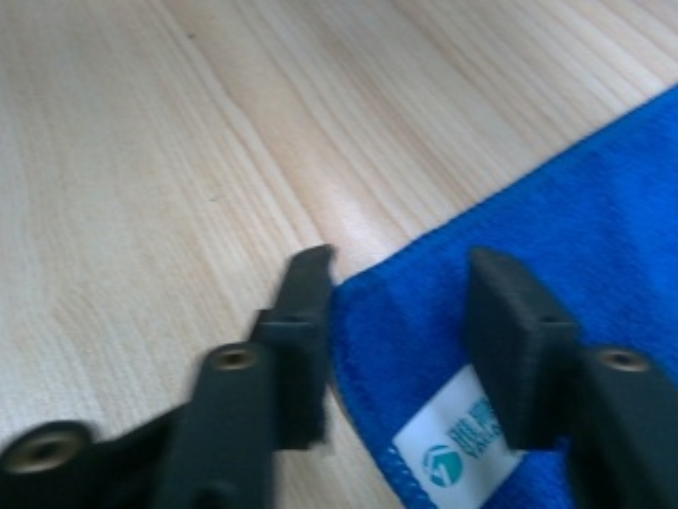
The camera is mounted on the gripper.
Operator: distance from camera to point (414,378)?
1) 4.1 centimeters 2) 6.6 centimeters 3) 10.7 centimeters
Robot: 3
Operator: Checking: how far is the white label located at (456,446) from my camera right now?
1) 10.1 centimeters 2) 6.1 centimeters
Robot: 1
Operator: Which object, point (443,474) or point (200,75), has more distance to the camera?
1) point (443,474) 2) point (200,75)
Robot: 2
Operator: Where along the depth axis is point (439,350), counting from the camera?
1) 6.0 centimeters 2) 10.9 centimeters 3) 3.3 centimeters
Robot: 2
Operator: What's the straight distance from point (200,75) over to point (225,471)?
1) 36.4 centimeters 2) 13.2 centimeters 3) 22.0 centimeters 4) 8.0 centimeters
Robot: 2
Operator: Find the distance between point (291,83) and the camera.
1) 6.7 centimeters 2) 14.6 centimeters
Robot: 2
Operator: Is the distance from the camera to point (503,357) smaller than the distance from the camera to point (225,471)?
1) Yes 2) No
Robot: 2
